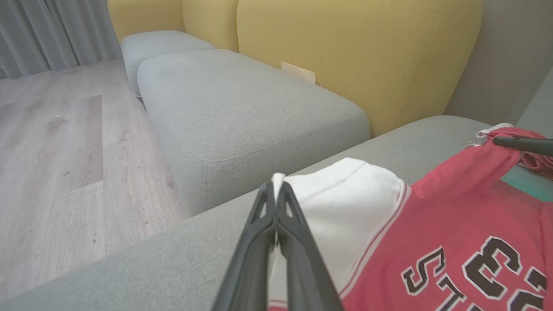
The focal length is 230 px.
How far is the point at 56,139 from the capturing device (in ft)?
3.964

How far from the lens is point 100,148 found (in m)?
1.132

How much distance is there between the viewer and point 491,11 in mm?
652

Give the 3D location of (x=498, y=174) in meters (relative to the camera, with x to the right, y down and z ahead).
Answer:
(0.302, 0.025, 0.295)

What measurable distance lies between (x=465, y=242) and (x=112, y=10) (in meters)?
2.881

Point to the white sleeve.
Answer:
(348, 210)

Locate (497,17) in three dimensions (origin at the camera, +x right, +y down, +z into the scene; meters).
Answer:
(0.649, -0.408, 0.643)

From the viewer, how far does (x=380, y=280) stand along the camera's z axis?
20.8cm

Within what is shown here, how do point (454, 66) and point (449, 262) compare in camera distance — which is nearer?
point (449, 262)

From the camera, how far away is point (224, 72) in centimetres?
88.9

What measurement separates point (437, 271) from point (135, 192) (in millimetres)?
972

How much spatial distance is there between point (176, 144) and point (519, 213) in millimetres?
650

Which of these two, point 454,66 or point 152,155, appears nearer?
point 454,66

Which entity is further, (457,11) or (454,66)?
(454,66)

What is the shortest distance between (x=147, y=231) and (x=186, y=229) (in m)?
0.536

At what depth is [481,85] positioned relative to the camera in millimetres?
722

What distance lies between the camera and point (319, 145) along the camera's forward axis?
0.590 m

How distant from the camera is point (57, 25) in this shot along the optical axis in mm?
2419
